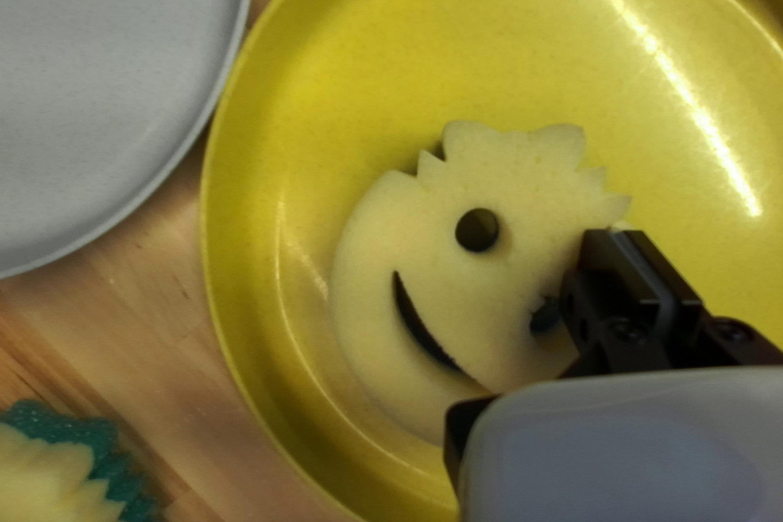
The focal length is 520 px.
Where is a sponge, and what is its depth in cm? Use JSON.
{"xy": [489, 299], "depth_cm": 15.8}
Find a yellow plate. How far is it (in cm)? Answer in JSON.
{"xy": [281, 116], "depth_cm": 18.4}
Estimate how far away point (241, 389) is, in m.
0.18
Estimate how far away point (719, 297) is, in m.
0.20
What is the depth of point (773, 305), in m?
0.20
